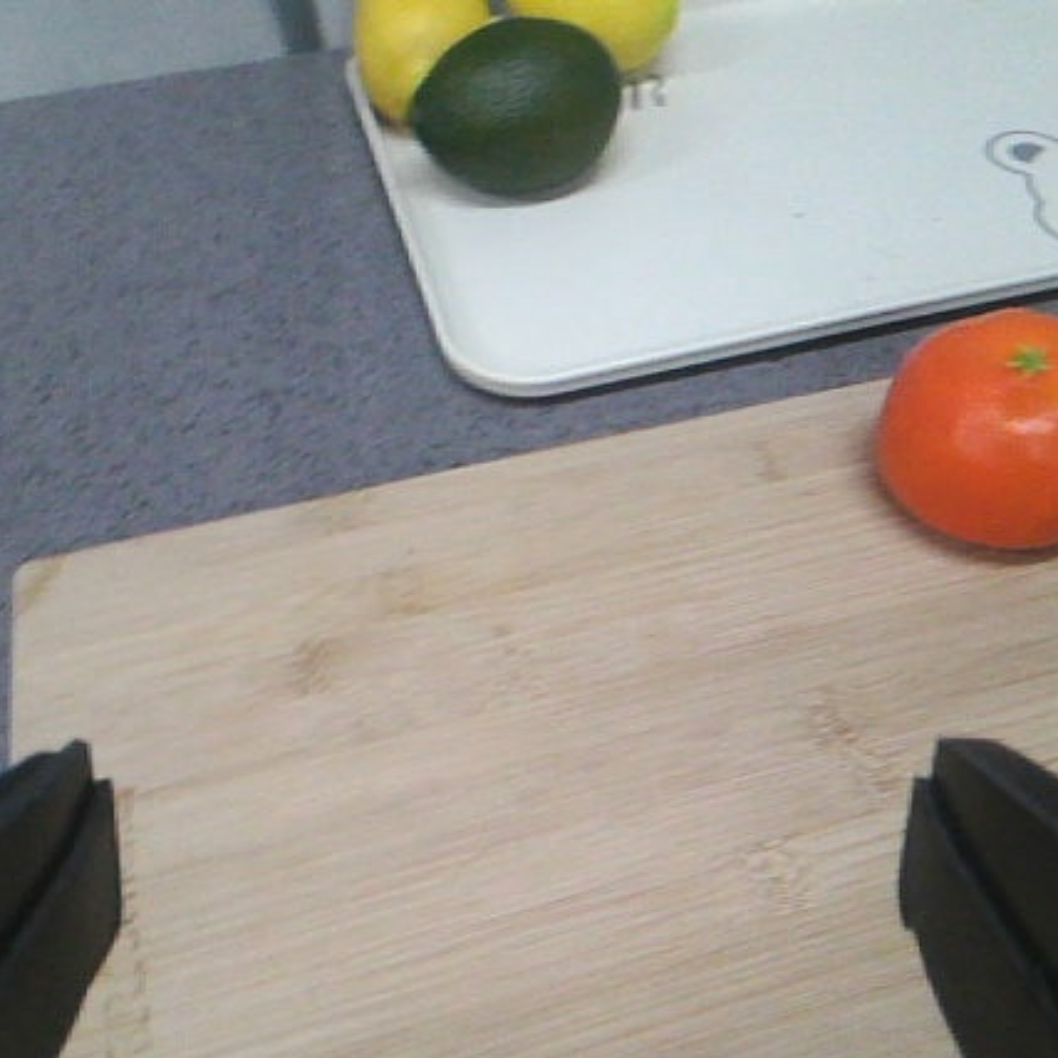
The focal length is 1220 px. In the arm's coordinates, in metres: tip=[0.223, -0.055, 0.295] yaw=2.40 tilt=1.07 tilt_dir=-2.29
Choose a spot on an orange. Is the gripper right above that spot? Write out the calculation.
Orange: pixel (1014, 427)
Going straight down, the gripper lands: below the picture
Error right in the picture ≈ 0.137 m
Error up in the picture ≈ 0.193 m
Picture right, in the arm's axes = (cos(yaw), sin(yaw)) = (cos(2.40), sin(2.40)) = (-0.737, 0.675)
Picture up, in the arm's axes = (-sin(yaw), cos(yaw)) = (-0.675, -0.737)
Move = error right × picture right + error up × picture up = 0.137 × (-0.737, 0.675) + 0.193 × (-0.675, -0.737) = (-0.231, -0.050) m
Target = tip + move = (0.223, -0.055) + (-0.231, -0.050) = (-0.008, -0.105) m
Distance to move = √((-0.231)² + (-0.050)²) = 0.236 m
Lined up (within 0.02 m)? 0.236 ≥ 0.02, so no
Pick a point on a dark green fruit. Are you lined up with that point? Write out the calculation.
Dark green fruit: pixel (516, 105)
Going straight down, the gripper lands: below the picture
Error right in the picture ≈ 0.000 m
Error up in the picture ≈ 0.389 m
Picture right, in the arm's axes = (cos(yaw), sin(yaw)) = (cos(2.40), sin(2.40)) = (-0.737, 0.675)
Picture up, in the arm's axes = (-sin(yaw), cos(yaw)) = (-0.675, -0.737)
Move = error right × picture right + error up × picture up = 0.000 × (-0.737, 0.675) + 0.389 × (-0.675, -0.737) = (-0.263, -0.287) m
Target = tip + move = (0.223, -0.055) + (-0.263, -0.287) = (-0.040, -0.342) m
Distance to move = √((-0.263)² + (-0.287)²) = 0.389 m
Lined up (within 0.02 m)? 0.389 ≥ 0.02, so no
